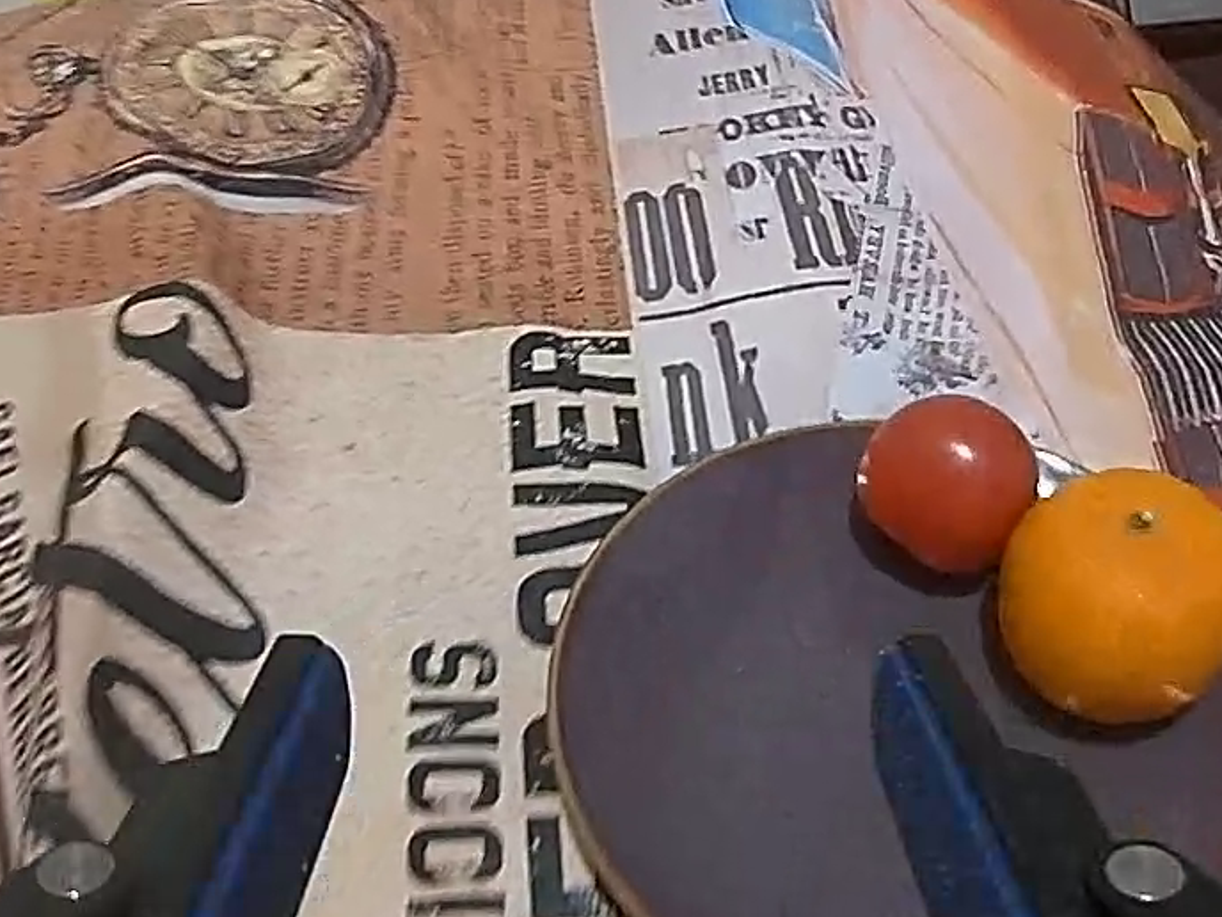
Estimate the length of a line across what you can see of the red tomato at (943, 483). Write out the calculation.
Physical size ~ 4.6 cm
Edges: (901, 554), (989, 406)
Apparent size = sqrt((989 - 901)**2 + (554 - 406)**2) = 172 px
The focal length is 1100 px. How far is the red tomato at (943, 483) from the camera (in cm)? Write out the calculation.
Depth = focal length * physical size / apparent size = 1100 * 4.6 / 172 = 29.4 cm
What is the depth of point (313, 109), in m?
0.434
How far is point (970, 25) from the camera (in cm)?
46.1
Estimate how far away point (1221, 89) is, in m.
1.658
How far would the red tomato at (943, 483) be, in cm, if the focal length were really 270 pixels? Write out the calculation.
Depth = focal length * physical size / apparent size = 270 * 4.6 / 172 = 7.2 cm
